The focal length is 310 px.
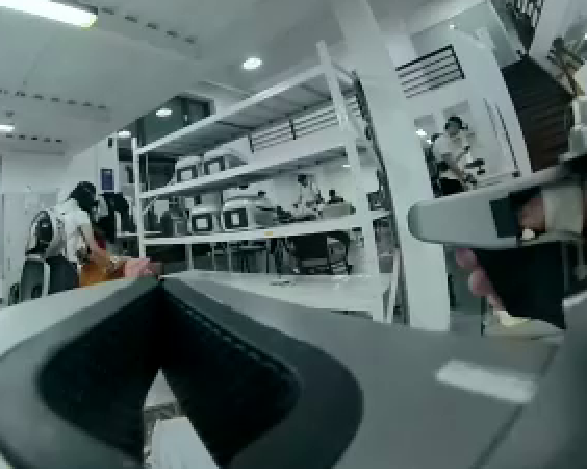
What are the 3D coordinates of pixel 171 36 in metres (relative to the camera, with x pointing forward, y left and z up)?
(2.427, 1.050, 1.868)

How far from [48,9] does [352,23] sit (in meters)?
2.164

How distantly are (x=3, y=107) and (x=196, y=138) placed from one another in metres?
2.784

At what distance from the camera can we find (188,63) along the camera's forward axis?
2857 mm

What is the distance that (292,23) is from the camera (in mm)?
2412

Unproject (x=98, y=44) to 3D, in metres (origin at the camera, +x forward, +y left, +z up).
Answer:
(2.184, 1.760, 1.765)

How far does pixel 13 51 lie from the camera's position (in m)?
1.757

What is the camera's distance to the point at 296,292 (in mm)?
2189

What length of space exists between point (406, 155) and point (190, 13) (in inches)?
82.88

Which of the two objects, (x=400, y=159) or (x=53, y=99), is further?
(x=53, y=99)

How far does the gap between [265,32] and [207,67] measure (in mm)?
790

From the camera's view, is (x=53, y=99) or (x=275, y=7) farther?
(x=53, y=99)

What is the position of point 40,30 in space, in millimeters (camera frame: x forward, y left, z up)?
(1661, 2078, 1686)

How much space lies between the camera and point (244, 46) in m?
2.588

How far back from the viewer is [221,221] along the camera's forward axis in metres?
2.503

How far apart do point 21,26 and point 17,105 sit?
1.669m

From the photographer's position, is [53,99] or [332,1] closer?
[332,1]

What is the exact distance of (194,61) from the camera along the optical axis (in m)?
2.752

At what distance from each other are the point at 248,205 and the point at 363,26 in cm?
155.0

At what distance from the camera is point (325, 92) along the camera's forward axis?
2161mm

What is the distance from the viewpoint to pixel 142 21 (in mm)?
2082
